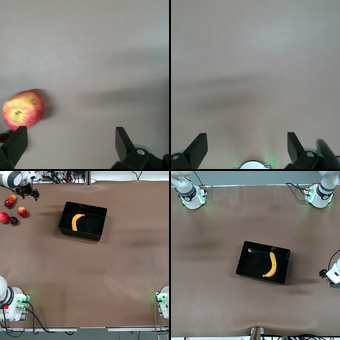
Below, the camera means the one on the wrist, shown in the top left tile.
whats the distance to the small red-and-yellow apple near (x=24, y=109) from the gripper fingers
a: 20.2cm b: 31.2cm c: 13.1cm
c

